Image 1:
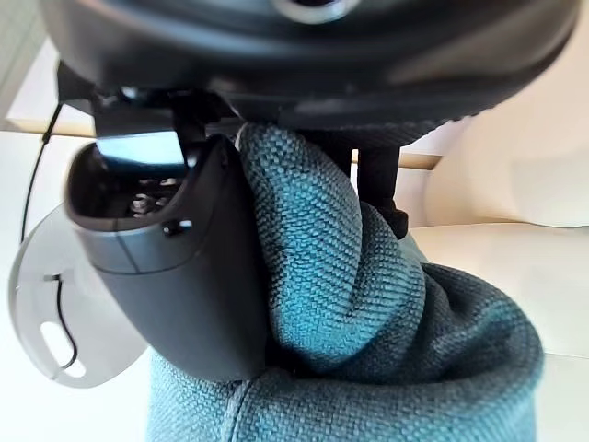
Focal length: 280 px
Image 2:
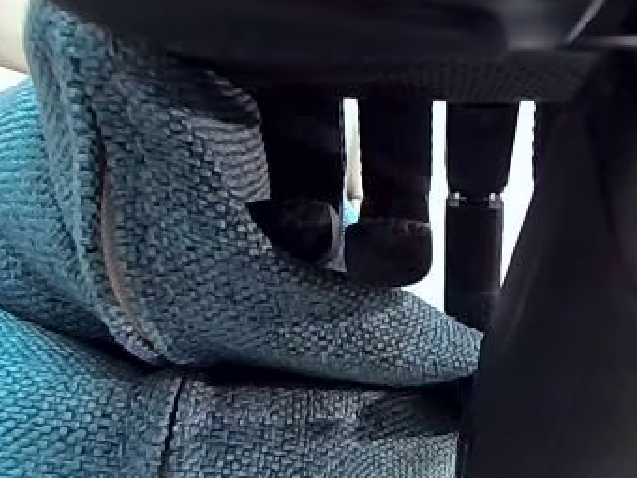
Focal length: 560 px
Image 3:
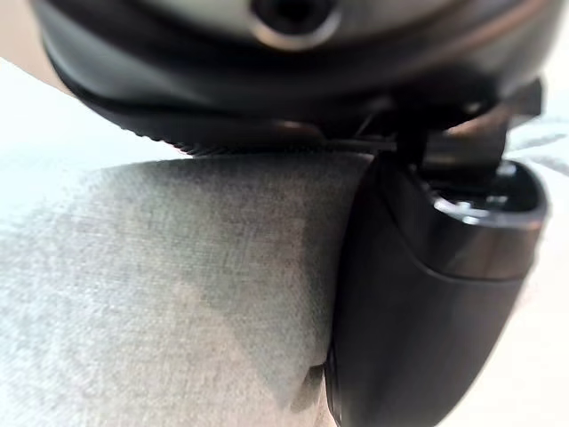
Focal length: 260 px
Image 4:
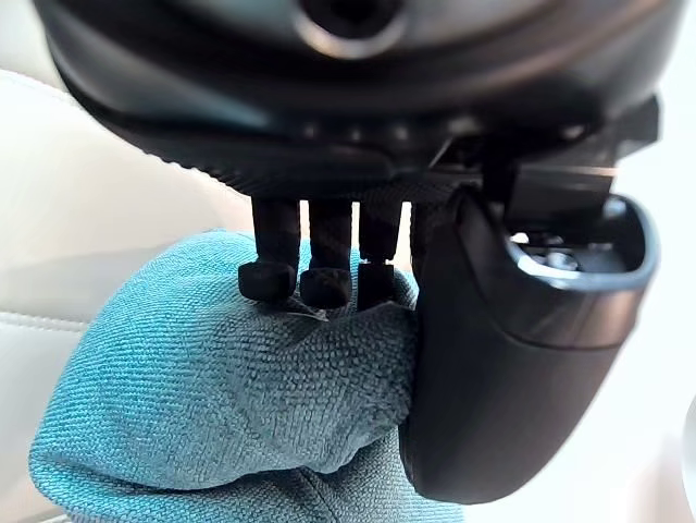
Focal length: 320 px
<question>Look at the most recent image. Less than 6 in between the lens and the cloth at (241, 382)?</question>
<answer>Yes</answer>
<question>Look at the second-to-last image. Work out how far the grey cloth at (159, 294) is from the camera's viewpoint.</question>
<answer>Approx. 2.6 in</answer>
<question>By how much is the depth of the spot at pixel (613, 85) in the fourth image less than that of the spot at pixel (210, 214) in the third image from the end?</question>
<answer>0.9 in</answer>
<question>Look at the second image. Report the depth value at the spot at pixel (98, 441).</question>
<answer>Approx. 3.0 in</answer>
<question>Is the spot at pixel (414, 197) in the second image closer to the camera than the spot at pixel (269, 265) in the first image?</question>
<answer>No</answer>
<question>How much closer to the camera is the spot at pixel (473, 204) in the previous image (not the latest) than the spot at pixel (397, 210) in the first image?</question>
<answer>2.9 in</answer>
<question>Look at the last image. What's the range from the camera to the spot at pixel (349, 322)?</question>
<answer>Approx. 2.8 in</answer>
